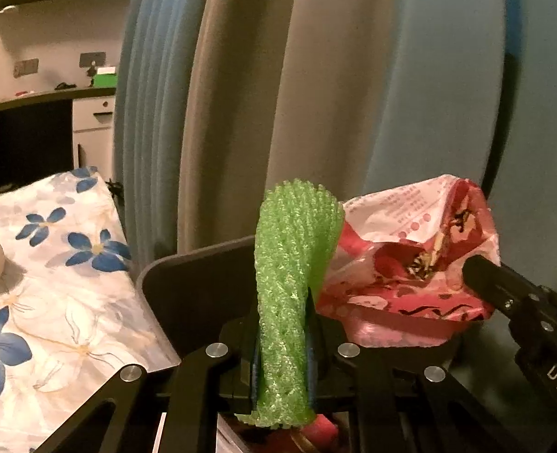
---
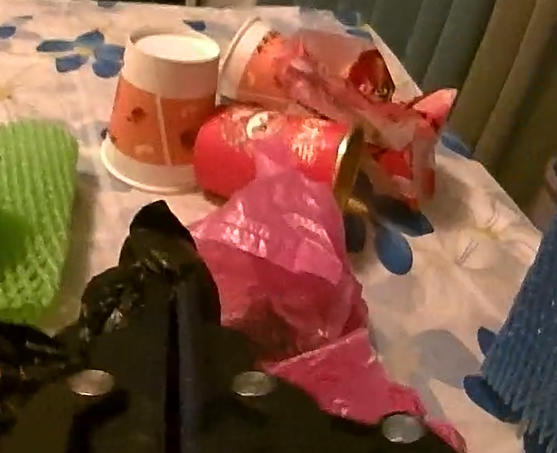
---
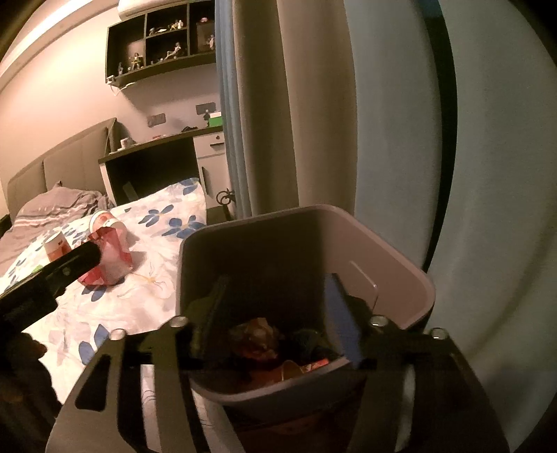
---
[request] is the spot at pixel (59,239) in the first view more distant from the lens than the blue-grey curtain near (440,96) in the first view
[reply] Yes.
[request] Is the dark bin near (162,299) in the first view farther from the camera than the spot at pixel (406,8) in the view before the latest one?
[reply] No.
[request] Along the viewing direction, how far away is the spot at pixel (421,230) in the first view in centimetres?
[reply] 15.6
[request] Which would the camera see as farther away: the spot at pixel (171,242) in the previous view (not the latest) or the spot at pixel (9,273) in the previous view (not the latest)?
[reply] spot at pixel (9,273) in the previous view (not the latest)
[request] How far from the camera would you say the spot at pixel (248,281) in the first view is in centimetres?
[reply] 31.2
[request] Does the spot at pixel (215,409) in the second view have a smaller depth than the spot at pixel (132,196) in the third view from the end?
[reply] Yes.
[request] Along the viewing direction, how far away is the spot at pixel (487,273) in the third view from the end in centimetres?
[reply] 11.3
